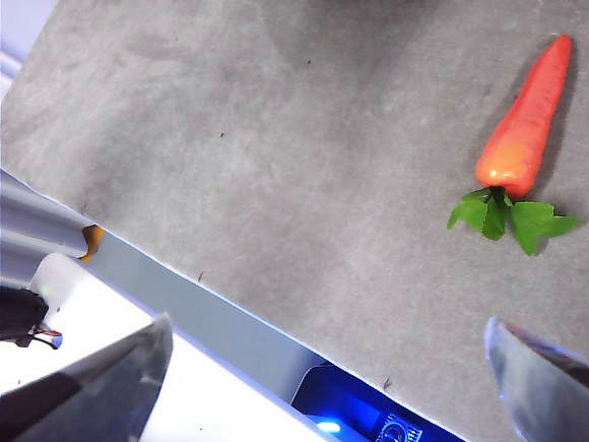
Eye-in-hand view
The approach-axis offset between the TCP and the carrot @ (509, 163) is 210 mm.
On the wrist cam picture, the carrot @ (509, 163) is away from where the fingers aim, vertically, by 7 mm up.
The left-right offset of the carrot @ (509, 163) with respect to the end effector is 126 mm to the right.
